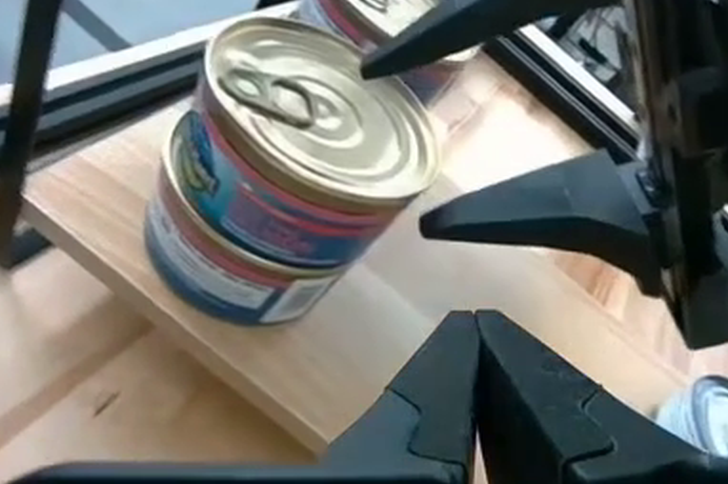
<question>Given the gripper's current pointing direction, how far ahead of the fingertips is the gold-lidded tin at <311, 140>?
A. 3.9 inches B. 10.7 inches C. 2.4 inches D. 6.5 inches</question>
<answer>A</answer>
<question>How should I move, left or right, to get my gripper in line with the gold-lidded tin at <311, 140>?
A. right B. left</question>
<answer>B</answer>
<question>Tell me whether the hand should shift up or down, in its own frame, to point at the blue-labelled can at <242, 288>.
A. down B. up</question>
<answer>A</answer>
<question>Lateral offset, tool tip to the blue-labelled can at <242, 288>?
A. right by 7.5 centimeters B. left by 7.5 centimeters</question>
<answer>B</answer>
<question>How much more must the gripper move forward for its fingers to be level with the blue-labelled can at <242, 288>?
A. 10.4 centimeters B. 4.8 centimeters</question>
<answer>A</answer>
